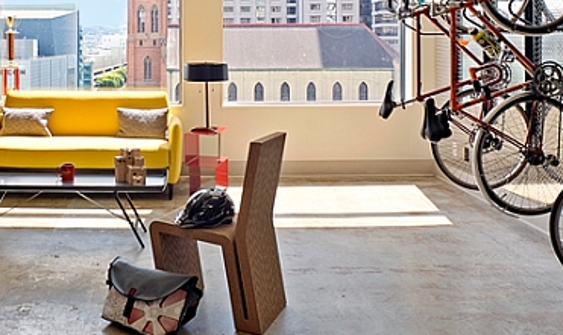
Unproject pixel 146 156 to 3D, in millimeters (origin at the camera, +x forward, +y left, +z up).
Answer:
(5843, 1096, 91)

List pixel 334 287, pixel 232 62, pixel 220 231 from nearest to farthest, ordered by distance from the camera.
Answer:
pixel 220 231 < pixel 334 287 < pixel 232 62

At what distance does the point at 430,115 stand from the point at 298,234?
1215 mm

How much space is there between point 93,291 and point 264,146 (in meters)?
1.27

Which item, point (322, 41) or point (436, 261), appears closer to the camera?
point (436, 261)

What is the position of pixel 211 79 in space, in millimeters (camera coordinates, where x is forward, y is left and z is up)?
(6229, 609, 764)

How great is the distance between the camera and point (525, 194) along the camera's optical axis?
4.72 metres

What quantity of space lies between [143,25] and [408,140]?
9.05ft

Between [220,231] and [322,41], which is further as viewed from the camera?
[322,41]

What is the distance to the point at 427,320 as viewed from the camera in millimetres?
3512

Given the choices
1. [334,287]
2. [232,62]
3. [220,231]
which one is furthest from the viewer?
[232,62]

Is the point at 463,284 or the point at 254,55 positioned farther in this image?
the point at 254,55

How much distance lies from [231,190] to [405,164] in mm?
1777

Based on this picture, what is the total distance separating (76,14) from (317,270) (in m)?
3.99

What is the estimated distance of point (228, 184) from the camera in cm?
652

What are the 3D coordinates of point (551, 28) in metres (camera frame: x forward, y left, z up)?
(4.28, -1.54, 0.81)

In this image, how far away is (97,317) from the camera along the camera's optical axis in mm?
3394

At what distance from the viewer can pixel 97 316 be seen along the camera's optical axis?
3.41 m

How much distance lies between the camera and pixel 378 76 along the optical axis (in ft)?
23.3

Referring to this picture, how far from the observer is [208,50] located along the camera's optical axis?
677 cm

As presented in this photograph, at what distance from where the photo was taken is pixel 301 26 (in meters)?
6.99

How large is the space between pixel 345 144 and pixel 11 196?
10.0ft
